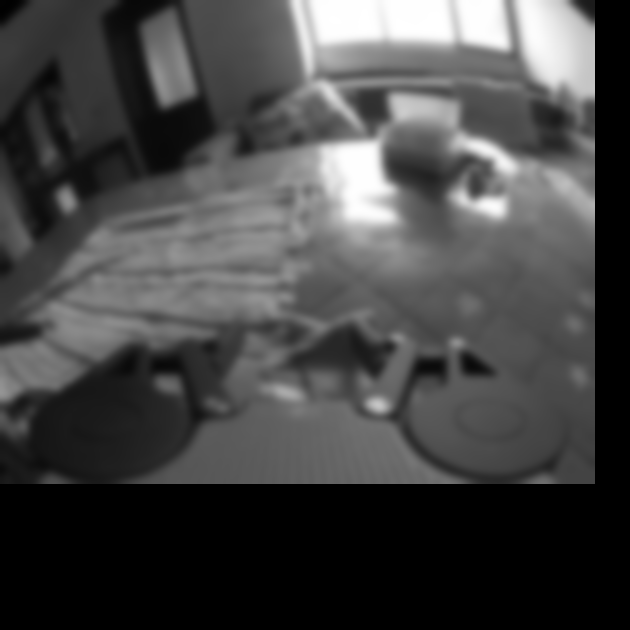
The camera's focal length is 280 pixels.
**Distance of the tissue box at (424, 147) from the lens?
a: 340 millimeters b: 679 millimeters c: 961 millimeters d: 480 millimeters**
a

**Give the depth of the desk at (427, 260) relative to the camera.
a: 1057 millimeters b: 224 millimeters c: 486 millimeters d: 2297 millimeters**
b

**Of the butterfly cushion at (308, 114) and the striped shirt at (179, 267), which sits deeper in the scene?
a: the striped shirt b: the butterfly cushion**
b

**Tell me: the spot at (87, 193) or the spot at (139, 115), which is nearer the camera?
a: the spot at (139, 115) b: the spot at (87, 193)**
a

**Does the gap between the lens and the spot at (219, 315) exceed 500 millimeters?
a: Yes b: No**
b

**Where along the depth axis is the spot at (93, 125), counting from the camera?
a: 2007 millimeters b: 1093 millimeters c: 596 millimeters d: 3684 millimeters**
a

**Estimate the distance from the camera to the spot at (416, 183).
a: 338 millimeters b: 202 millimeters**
a

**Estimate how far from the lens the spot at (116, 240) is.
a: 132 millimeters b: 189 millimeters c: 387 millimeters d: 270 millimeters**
c

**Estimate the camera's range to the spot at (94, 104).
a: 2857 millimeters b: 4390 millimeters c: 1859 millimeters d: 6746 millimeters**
c

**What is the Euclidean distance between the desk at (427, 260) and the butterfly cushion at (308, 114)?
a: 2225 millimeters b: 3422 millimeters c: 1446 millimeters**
c

